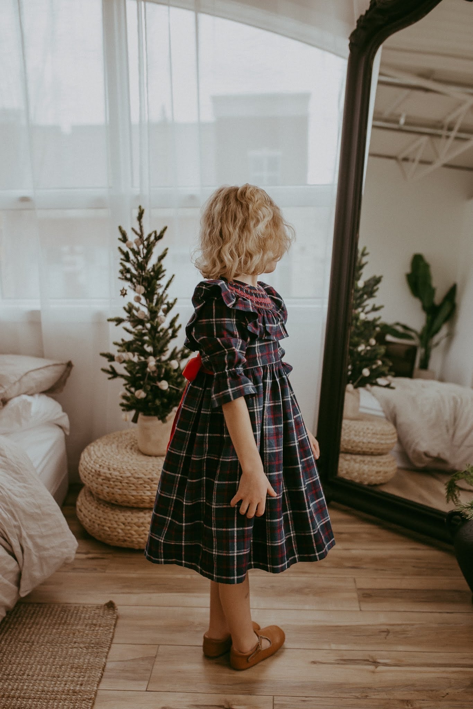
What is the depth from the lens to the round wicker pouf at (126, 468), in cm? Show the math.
Edge pixels: (78, 468), (162, 468)
Physical span parallel to the image plane ≈ 29.8 cm
Apparent span = 162 − 78 = 84 px
Focal length ≈ 500 px
Distance = focal length × physical span ÷ apparent span = 500 × 29.8 ÷ 84 = 177.4 cm
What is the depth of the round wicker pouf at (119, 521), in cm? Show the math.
Edge pixels: (76, 508), (148, 533)
Physical span parallel to the image plane ≈ 27.5 cm
Apparent span = √((148 − 76)² + (533 − 508)²) = 76 px
Distance = focal length × physical span ÷ apparent span = 500 × 27.5 ÷ 76 = 180.9 cm
